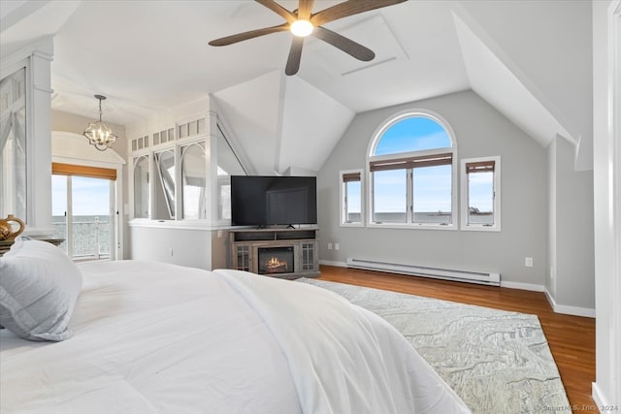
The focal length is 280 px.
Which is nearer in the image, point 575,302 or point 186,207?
point 575,302

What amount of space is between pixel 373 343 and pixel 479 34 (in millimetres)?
2769

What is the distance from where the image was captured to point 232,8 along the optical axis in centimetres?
253

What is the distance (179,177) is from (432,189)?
4.27m

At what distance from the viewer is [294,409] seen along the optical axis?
696 mm

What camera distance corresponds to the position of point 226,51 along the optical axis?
3.21 metres

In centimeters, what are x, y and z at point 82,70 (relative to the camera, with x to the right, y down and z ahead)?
(-286, -172, 357)

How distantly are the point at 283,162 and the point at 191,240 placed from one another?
80.0 inches

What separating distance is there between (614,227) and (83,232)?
6805 millimetres

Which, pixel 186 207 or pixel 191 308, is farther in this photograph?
pixel 186 207

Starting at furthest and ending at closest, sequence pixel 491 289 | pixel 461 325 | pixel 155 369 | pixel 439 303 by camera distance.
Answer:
pixel 491 289, pixel 439 303, pixel 461 325, pixel 155 369

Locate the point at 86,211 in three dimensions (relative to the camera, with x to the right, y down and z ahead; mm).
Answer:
(-4052, 88, 5141)

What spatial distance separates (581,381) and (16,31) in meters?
4.86

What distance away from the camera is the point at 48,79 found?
2680 millimetres

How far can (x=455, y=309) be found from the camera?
301cm

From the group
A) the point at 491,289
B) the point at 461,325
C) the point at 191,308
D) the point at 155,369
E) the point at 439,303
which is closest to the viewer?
the point at 155,369

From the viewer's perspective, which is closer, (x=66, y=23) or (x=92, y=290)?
(x=92, y=290)

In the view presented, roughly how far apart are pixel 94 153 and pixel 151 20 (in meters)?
3.61

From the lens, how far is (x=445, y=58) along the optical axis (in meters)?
3.34

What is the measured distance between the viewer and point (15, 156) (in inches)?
106

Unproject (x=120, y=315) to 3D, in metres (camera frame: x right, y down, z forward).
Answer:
(-0.66, 0.38, 0.99)

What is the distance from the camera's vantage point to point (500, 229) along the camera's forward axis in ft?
13.0

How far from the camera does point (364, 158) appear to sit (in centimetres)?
517
